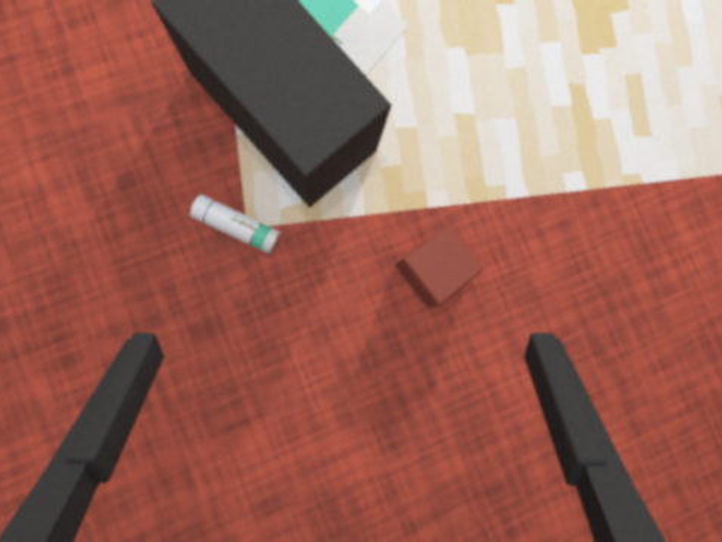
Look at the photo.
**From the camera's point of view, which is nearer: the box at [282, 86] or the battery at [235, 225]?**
box

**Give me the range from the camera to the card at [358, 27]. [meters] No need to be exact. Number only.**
0.30

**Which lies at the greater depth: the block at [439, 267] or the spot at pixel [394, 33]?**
spot at pixel [394, 33]

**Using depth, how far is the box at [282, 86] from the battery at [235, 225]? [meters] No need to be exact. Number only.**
0.08

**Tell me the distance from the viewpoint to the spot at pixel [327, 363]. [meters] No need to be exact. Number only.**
0.28

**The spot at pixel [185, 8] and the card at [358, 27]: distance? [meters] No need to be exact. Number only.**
0.11

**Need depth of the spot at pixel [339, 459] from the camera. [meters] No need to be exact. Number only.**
0.27

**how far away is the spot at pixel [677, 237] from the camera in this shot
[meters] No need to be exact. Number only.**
0.30

